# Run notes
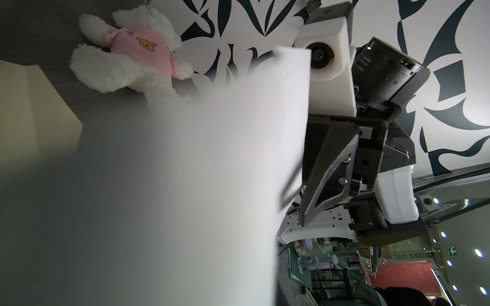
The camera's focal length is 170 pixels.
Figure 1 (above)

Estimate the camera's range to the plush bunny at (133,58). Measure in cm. 35.8
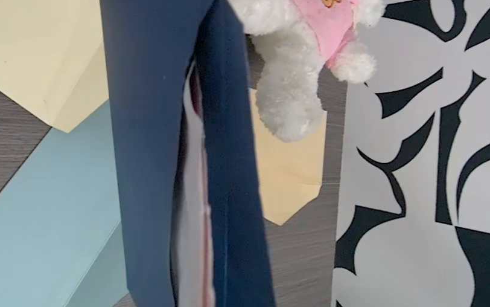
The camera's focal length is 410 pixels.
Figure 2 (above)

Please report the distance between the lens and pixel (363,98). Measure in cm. 76.0
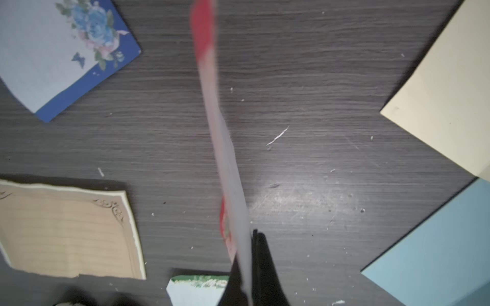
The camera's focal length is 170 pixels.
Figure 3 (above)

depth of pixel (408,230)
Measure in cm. 17.0
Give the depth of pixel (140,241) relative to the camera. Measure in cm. 19.4
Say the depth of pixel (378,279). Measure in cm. 19.0
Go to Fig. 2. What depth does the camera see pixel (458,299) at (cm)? 65.4
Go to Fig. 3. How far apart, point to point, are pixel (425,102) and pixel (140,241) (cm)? 29.9
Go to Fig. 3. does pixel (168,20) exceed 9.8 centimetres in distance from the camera Yes.
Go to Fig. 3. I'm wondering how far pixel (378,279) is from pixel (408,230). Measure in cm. 6.5
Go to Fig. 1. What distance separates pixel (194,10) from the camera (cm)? 58.5
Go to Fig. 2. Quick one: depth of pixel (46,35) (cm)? 32.4
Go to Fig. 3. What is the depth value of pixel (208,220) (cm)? 18.1
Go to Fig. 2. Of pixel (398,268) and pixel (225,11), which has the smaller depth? pixel (225,11)
